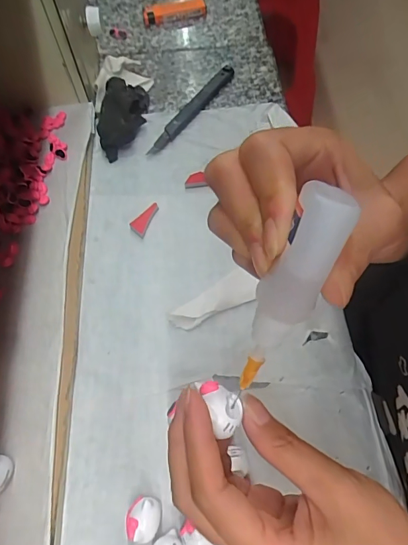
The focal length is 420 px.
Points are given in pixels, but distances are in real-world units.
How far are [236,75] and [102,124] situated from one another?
16.7 centimetres

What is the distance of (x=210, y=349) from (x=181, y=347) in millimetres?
23

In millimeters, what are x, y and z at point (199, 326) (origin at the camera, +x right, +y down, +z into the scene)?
(-4, 44, 338)

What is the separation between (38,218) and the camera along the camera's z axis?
375mm

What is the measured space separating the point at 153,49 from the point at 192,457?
0.49m

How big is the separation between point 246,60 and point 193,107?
0.10 metres

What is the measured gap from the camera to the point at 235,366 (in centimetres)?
32.3

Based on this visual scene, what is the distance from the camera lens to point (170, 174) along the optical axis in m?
0.41

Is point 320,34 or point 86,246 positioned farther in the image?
point 320,34

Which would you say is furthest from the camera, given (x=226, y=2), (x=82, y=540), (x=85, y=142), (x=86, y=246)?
(x=226, y=2)

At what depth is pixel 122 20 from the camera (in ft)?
1.77

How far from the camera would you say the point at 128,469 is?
293mm

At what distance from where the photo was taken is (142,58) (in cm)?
50.0

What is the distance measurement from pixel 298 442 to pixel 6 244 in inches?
11.59

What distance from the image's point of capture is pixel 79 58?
427 mm

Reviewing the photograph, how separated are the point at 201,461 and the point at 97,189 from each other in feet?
1.01

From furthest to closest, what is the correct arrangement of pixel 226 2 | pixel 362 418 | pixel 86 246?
pixel 226 2
pixel 86 246
pixel 362 418

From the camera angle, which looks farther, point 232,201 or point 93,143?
point 93,143

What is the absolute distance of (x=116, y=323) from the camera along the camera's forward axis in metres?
0.34

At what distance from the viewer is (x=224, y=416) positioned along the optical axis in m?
0.18

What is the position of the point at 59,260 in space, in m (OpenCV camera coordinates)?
(-0.122, -0.010, 0.353)

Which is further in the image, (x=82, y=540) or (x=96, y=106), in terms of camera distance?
(x=96, y=106)

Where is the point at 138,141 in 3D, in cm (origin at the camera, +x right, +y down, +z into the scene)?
(-6.8, -13.5, 43.2)
